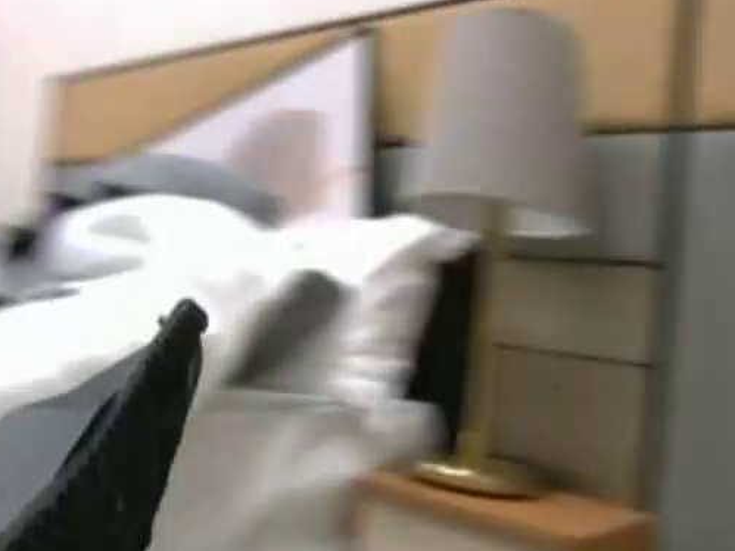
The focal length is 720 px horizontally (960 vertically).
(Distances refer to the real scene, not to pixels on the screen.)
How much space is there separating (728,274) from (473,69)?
44.7 centimetres

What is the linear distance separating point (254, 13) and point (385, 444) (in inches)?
40.30

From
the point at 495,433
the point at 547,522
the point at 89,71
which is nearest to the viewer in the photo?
the point at 547,522

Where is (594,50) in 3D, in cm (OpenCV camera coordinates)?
(39.2, -28.8, 122.4)

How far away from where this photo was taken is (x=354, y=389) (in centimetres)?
115.3

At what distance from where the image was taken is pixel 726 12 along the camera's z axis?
107.8cm

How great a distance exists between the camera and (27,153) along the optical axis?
256.6 centimetres

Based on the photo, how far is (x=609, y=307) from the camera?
1147 mm

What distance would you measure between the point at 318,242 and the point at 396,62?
340 millimetres

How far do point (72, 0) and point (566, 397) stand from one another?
1938 millimetres

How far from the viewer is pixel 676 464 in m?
1.055

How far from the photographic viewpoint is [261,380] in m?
1.133

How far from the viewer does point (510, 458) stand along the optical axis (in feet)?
4.078

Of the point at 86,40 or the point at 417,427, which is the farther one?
the point at 86,40

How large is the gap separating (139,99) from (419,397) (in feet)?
3.806

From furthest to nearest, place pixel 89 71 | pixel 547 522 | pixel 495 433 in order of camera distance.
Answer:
pixel 89 71
pixel 495 433
pixel 547 522

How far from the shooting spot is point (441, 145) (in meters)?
1.086

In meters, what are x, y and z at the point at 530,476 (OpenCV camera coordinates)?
(0.258, 0.237, 1.093)

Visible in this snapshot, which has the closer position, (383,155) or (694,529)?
(694,529)

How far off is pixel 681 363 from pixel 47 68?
2.170m

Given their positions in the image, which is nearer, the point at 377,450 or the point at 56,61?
the point at 377,450

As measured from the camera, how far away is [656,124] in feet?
3.717

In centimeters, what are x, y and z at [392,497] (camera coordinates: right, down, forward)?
(4.0, 24.4, 104.1)
